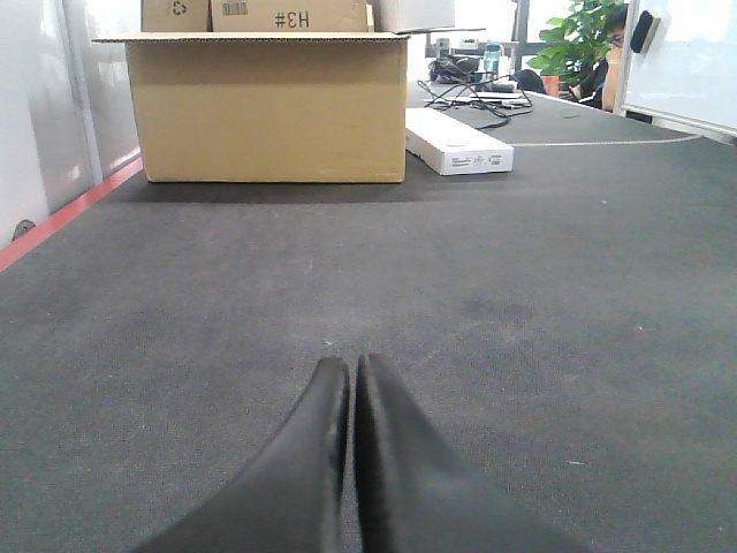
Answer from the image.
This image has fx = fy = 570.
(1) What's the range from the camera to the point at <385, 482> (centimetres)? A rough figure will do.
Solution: 8 cm.
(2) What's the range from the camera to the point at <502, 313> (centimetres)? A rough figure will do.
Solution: 54 cm.
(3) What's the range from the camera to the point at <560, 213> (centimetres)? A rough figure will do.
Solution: 83 cm.
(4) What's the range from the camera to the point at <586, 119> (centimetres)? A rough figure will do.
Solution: 167 cm.
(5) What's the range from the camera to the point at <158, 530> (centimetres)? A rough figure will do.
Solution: 31 cm.
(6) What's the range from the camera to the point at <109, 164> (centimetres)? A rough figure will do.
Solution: 112 cm.
